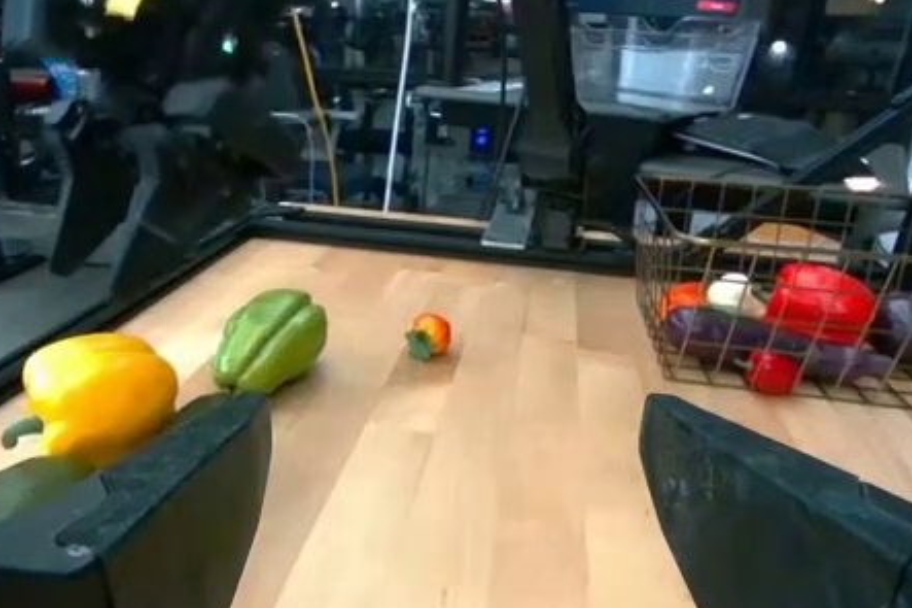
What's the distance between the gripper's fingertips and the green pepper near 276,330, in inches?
About 14.5 in straight-line.
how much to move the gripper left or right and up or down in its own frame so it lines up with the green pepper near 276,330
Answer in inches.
Go 3.9 in left and 4.8 in down.
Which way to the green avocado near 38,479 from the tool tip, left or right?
Easy: left.
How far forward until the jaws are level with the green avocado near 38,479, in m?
Close to 0.168 m.
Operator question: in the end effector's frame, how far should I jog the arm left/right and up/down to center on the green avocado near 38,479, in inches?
Move 7.2 in left and 5.1 in down.
